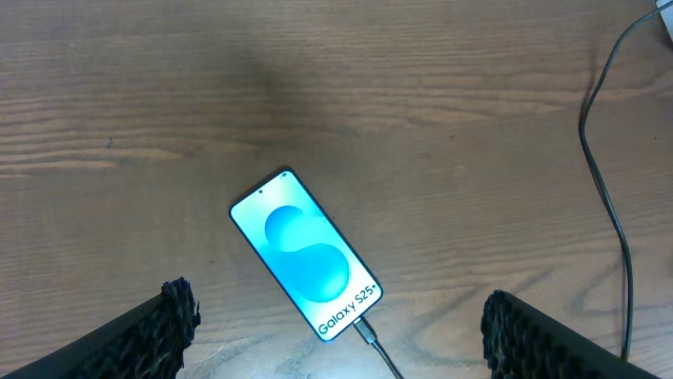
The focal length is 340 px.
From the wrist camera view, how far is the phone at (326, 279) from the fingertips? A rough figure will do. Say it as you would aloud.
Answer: twenty-three centimetres
